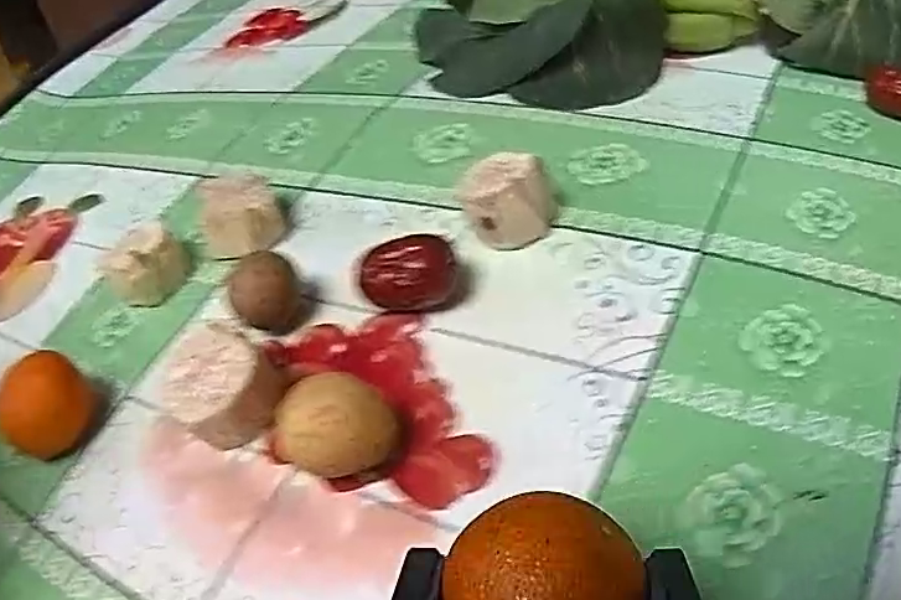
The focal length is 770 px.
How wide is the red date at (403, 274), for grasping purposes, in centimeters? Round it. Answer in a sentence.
The width across the red date at (403, 274) works out to 3 centimeters.

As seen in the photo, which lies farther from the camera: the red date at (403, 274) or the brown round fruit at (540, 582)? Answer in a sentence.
Between the red date at (403, 274) and the brown round fruit at (540, 582), the more distant from the lens is the red date.

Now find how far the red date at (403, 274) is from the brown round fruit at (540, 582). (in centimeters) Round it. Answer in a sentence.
distance from the brown round fruit at (540, 582) to the red date at (403, 274) is roughly 11 centimeters

